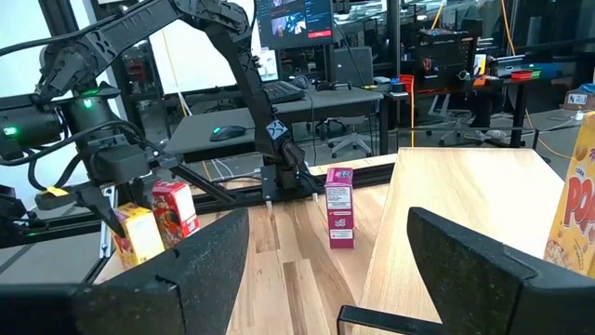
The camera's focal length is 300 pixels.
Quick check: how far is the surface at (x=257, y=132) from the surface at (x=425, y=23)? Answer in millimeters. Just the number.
3373
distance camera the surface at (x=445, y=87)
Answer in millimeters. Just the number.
2369
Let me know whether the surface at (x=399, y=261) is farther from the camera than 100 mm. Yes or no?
Yes.
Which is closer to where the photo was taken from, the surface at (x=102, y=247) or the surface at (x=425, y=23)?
surface at (x=102, y=247)
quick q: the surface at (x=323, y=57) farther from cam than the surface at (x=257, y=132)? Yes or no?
Yes.
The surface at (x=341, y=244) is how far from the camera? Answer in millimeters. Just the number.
517
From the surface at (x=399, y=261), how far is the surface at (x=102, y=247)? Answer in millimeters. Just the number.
573
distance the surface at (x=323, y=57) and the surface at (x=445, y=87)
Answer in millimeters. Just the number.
1385
